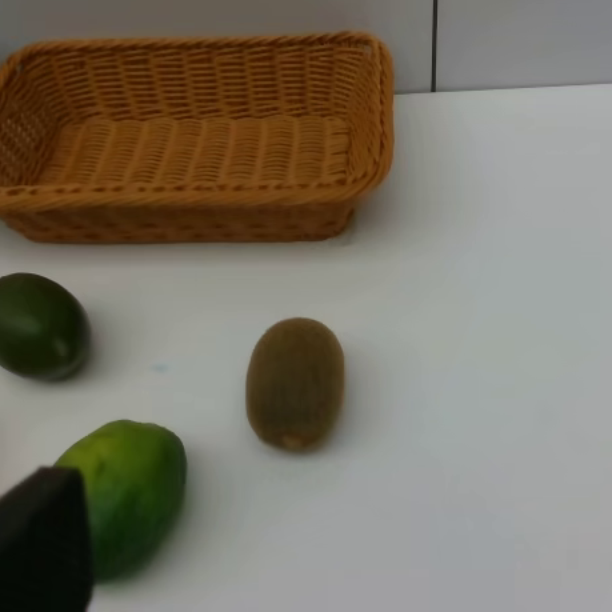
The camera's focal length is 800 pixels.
If you trim the photo inward from its left edge, which gets cut off first, the brown kiwi located at x=295, y=378 or the green fruit located at x=132, y=464?
1) the brown kiwi
2) the green fruit
2
If a crop box centered on the brown kiwi located at x=295, y=378 were slid until it was centered on the green fruit located at x=132, y=464, would it slide left or right?
1) left
2) right
1
